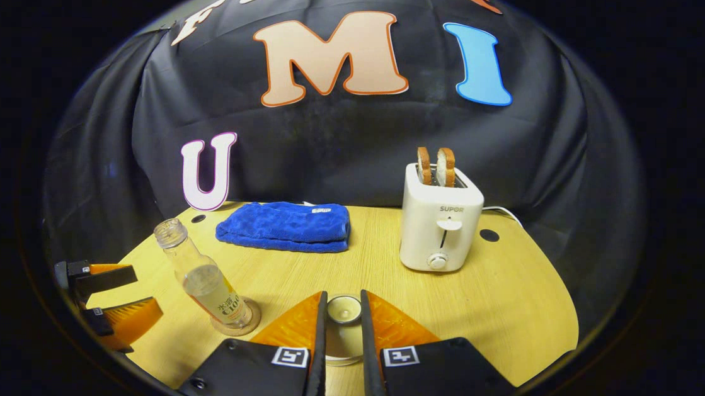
Tell me which of the lid @ column 344, row 310 and the bottle @ column 208, row 285 is more distant from the lens. the bottle
Answer this for the image: point column 243, row 342 closer to the camera than point column 326, row 155? Answer yes or no. yes
Say the depth of point column 372, row 153. Round it. Say it as you would aloud. fifty-four centimetres
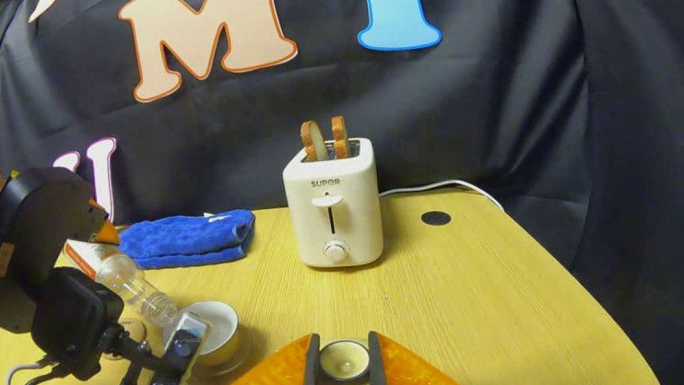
Tell me which of the lid @ column 343, row 359 and point column 221, row 80 is more distant from the lens. point column 221, row 80
Answer this for the image: point column 310, row 367 closer to the camera than point column 285, row 92? Answer yes or no. yes
Say the depth of point column 184, row 38. Round it. Say it as you would aloud. forty-nine centimetres
